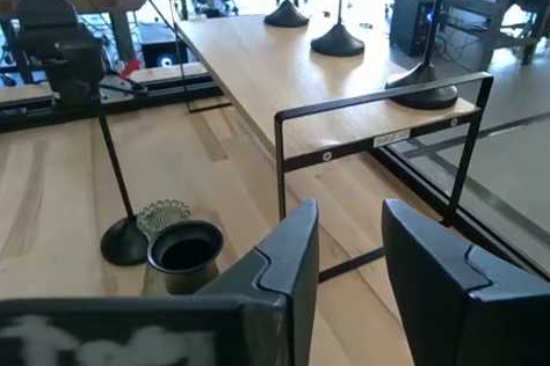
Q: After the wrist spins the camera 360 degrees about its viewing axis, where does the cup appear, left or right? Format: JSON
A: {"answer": "left"}
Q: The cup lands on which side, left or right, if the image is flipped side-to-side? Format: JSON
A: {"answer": "right"}
